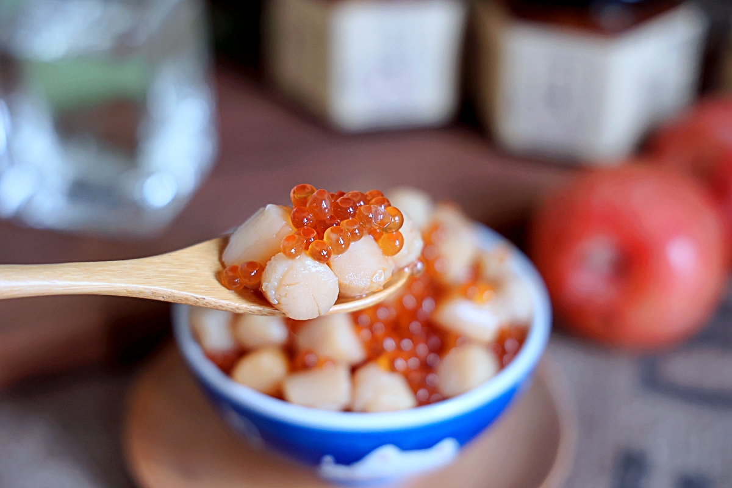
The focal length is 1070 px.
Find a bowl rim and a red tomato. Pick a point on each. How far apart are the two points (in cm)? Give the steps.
Bowl rim: at (388, 417), depth ≈ 29.5 cm
Red tomato: at (630, 255), depth ≈ 37.8 cm
Gap across the image ≈ 9.8 cm
Depth gap = 37.8 - 29.5 = 8.3 cm
Distance = √(gap across the image² + depth gap²) = √(9.8² + 8.3²) = 12.8 cm
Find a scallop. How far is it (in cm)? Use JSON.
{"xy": [455, 245], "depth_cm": 34.0}
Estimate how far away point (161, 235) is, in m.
0.410
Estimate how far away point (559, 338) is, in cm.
39.8
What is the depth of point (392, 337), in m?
0.327
